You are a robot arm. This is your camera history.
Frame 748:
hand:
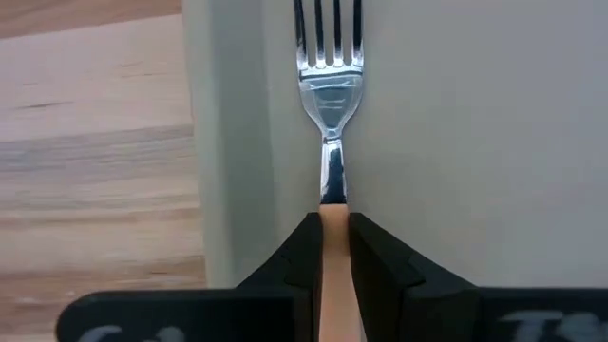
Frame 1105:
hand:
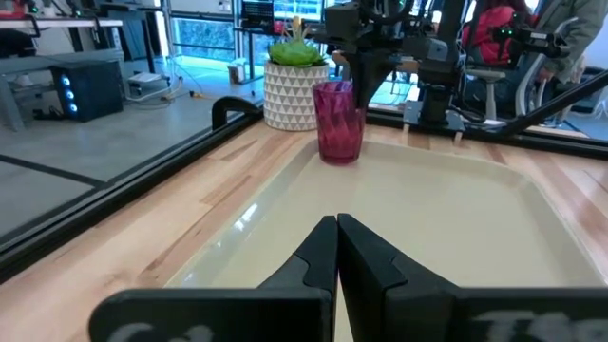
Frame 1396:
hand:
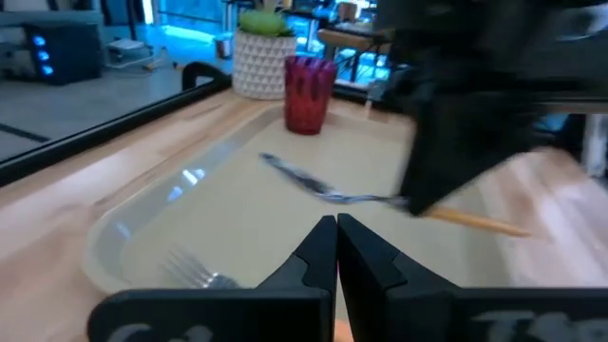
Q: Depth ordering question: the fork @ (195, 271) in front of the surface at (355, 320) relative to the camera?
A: nope
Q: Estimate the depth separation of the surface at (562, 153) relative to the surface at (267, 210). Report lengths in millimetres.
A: 289 millimeters
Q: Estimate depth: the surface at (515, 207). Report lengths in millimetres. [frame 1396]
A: 418 millimeters
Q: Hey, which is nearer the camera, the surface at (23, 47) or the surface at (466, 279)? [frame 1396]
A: the surface at (466, 279)
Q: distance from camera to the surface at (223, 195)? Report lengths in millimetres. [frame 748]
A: 114 millimeters
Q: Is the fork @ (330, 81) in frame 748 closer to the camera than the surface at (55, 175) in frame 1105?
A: yep
